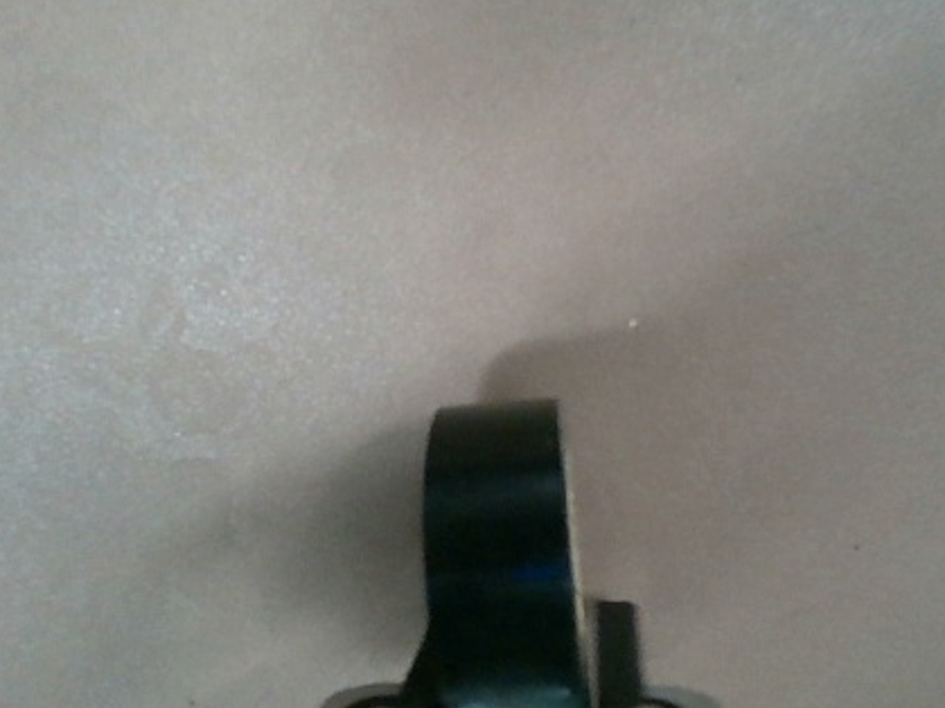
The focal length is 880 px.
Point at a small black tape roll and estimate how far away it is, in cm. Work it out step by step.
Pixel: (506, 567)
Opposite edges: (426, 587), (574, 573)
Size in pixels = √((574 - 426)² + (587 - 573)²) = 149 px
Real size ≈ 2.1 cm
Depth = focal length · real size / size in pixels = 880 · 2.1 / 149 = 12.4 cm
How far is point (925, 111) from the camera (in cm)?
14.9
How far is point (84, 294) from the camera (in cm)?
14.5
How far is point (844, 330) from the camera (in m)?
0.157
